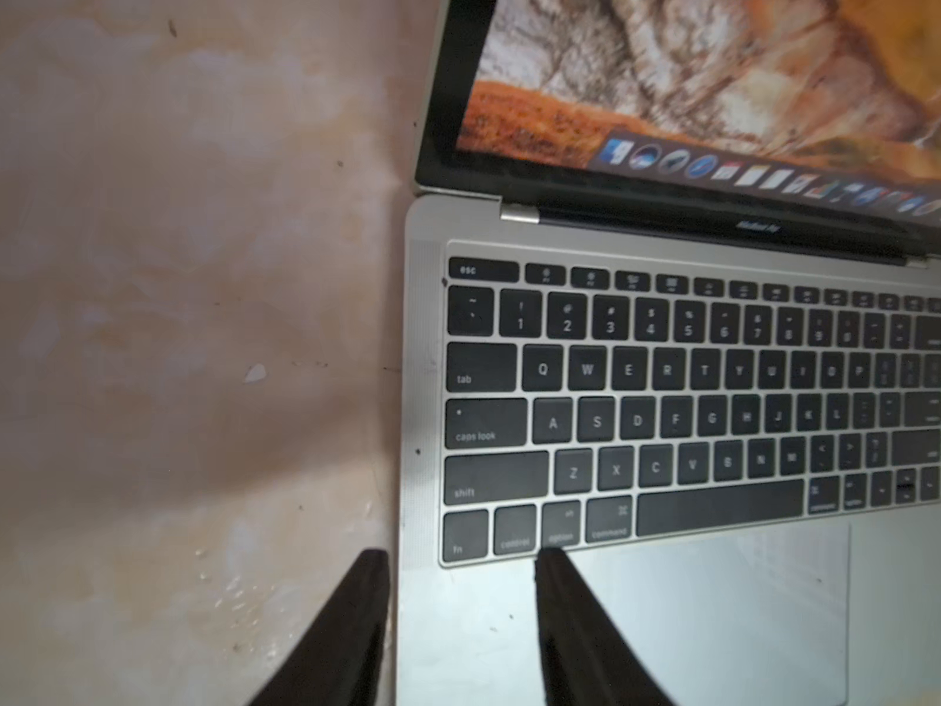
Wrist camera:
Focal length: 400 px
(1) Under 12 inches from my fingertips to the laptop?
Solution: yes
